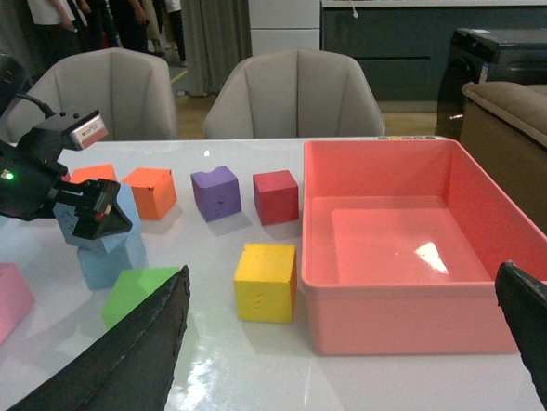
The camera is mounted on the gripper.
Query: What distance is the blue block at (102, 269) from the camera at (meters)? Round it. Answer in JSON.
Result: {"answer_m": 0.44}
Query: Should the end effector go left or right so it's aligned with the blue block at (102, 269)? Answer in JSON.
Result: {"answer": "left"}
